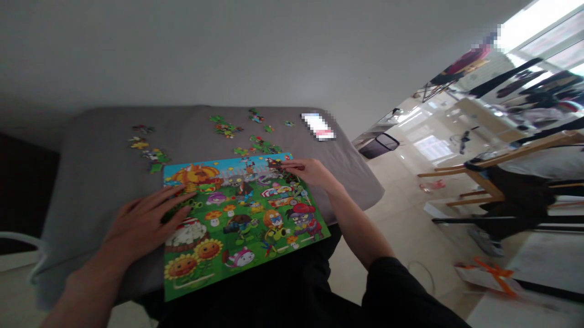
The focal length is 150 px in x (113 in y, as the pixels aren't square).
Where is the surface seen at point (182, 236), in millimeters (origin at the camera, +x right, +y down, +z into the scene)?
(-200, 169, 257)

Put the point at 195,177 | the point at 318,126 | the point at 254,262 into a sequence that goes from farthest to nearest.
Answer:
1. the point at 318,126
2. the point at 195,177
3. the point at 254,262

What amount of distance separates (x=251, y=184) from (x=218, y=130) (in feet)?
0.731

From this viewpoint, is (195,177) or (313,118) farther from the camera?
(313,118)

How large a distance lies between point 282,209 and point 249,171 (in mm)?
146

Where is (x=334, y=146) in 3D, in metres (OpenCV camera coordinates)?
(0.129, -0.084, 0.497)

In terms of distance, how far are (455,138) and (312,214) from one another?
3.160 m

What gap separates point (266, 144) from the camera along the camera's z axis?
42.5cm

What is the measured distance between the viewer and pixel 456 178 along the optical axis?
1690mm

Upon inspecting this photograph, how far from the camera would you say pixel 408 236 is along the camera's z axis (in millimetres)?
1109

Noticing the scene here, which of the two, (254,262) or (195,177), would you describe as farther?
(195,177)

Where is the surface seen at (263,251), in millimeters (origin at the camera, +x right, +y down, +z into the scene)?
(-62, 219, 277)

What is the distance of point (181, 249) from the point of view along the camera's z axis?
0.248m

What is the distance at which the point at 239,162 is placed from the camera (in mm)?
371

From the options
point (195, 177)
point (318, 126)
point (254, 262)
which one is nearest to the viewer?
point (254, 262)

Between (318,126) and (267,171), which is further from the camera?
(318,126)

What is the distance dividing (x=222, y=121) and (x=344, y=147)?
15.59 inches

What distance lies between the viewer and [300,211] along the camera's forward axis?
340mm

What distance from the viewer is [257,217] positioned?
310mm

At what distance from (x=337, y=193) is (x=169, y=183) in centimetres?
34.6

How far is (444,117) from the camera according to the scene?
114.33 inches

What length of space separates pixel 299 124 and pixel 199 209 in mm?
426

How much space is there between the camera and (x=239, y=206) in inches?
12.24
